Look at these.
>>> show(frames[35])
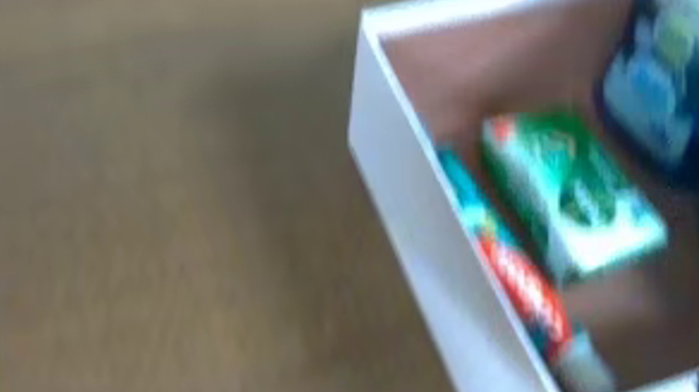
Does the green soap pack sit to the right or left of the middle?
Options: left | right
right

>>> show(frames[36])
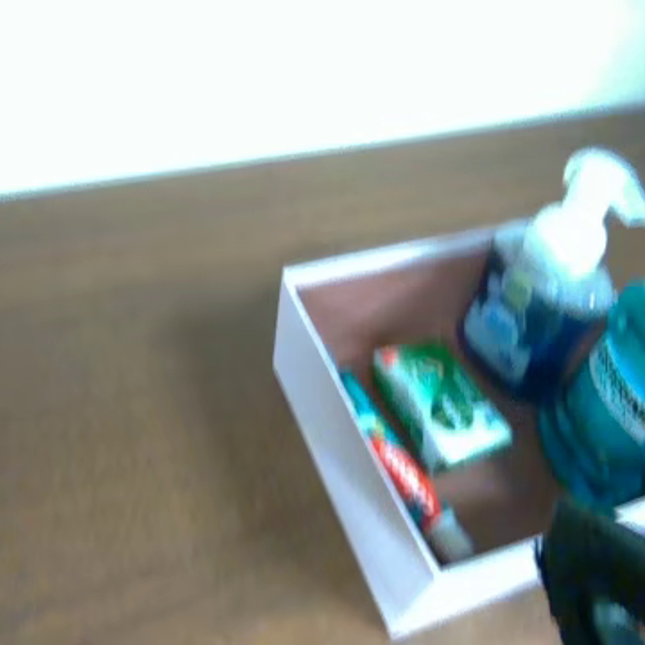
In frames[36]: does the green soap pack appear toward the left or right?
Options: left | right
right

